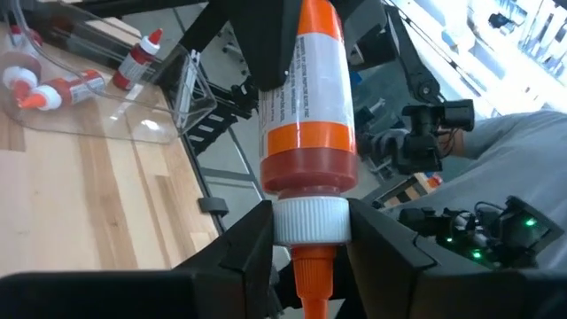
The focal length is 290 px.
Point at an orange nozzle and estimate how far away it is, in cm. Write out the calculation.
Position in the image: (312, 276)
Opposite edges: (295, 282), (332, 282)
Apparent size = 332 − 295 = 37 px
True size ≈ 1.2 cm
Depth = focal length × true size ÷ apparent size = 290 × 1.2 ÷ 37 = 9.4 cm
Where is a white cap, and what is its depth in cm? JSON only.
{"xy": [308, 220], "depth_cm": 9.0}
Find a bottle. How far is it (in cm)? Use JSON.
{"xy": [305, 97], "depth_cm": 10.0}
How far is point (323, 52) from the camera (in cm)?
10.5
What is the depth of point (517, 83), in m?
3.60
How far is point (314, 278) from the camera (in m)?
0.09
